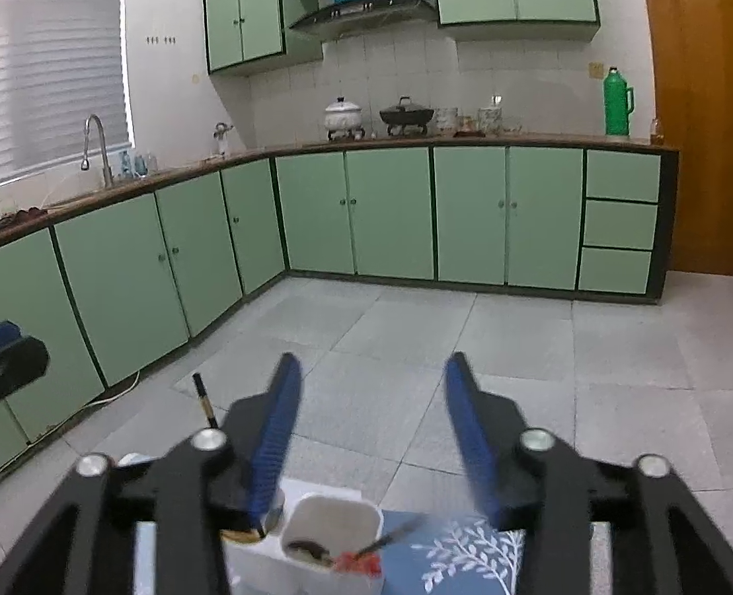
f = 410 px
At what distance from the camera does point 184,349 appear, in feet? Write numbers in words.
Six feet.
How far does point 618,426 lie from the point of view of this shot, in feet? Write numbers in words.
Three feet.
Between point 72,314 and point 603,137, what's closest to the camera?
Point 72,314.
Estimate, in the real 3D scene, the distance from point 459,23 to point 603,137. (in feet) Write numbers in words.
Three feet.
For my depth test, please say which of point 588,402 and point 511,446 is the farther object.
Point 588,402.
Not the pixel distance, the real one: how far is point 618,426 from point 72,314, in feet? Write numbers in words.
Six feet.
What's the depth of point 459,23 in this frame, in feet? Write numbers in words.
Five feet.
